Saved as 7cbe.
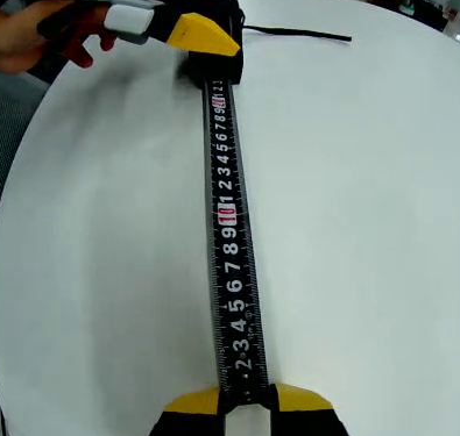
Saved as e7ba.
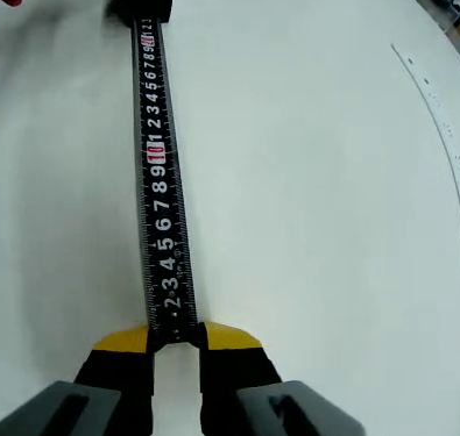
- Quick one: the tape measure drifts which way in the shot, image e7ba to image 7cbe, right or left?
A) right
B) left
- A) right
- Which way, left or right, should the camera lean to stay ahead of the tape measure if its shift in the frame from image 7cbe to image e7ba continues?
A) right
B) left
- B) left
